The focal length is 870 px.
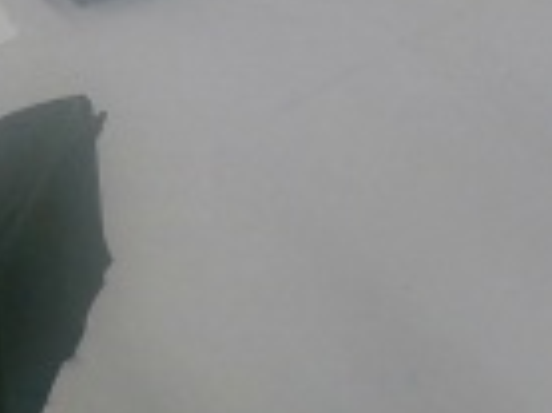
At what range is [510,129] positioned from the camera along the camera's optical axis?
260 millimetres

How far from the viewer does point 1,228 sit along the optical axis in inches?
2.86

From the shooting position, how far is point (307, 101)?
0.819 ft

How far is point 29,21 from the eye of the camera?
24.7cm

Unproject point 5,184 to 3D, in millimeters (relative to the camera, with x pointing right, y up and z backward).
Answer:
(-24, 2, -78)

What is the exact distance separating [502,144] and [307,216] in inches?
2.82

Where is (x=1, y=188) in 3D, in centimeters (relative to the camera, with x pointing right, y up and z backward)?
(-2.4, 0.2, -7.7)

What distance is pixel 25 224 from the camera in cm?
7.5

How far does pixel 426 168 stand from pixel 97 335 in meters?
0.104

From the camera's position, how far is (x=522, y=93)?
0.274 m

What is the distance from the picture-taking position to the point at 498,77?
0.907 feet

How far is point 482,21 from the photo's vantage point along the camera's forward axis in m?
0.295

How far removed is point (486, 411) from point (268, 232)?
0.215ft

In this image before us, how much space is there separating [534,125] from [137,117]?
121mm

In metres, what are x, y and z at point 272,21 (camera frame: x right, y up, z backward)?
(-0.001, 0.059, -0.271)

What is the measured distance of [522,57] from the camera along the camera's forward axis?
0.287m

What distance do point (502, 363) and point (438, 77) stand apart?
102 mm
